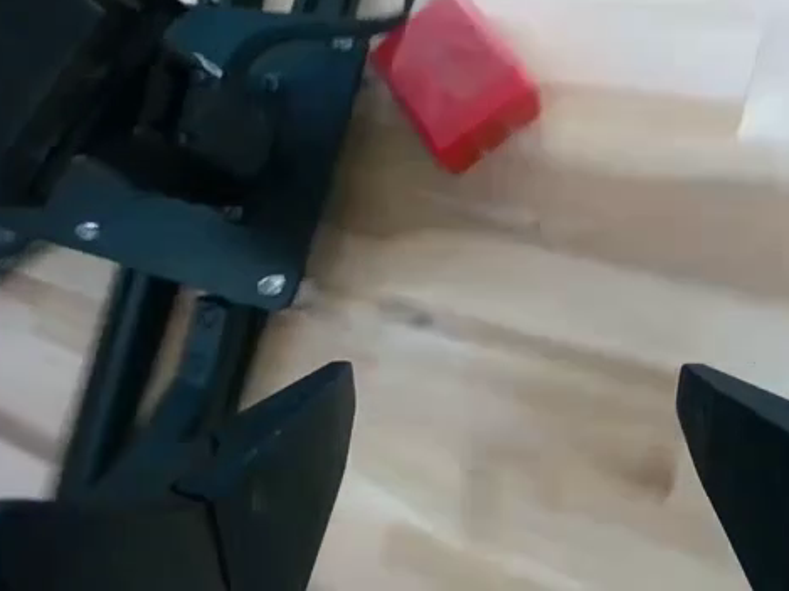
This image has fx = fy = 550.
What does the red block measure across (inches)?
1.8
